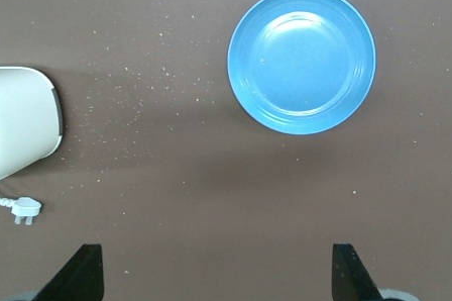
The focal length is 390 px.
Find the left/right offset of the blue plate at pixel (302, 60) relative to the tips of the gripper.
right by 9.0 cm
Approach-axis distance from fingertips to the blue plate, please.
38.8 cm
